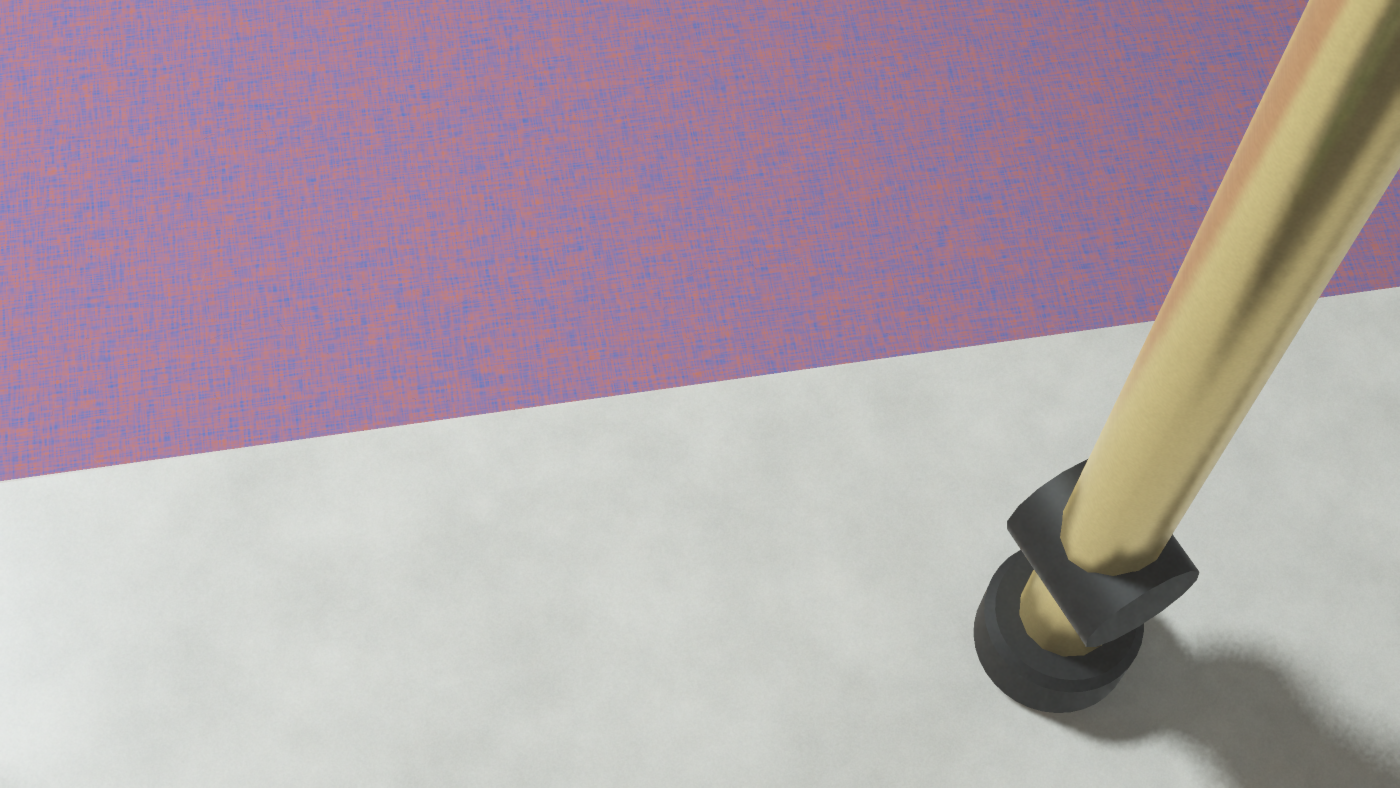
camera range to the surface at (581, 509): 88.4 cm.
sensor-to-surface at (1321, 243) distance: 53.2 cm.
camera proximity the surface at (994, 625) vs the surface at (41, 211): The surface at (994, 625).
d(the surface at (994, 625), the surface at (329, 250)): 98.5 cm.
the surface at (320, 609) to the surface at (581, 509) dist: 12.3 cm.
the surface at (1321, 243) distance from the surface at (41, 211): 137.4 cm.
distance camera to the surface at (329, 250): 168.3 cm.
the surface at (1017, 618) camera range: 83.1 cm.
